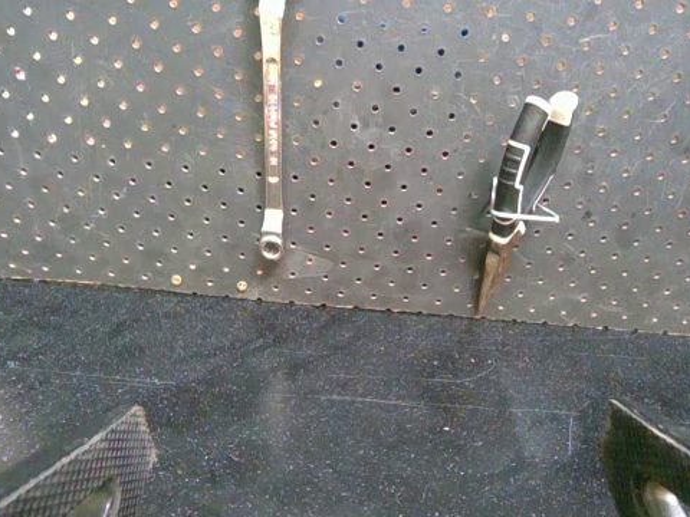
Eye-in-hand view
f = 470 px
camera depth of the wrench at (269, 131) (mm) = 317
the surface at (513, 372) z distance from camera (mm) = 327
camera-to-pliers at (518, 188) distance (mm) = 301
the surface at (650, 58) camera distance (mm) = 283
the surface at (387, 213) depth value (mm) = 344
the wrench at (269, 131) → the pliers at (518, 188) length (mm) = 170
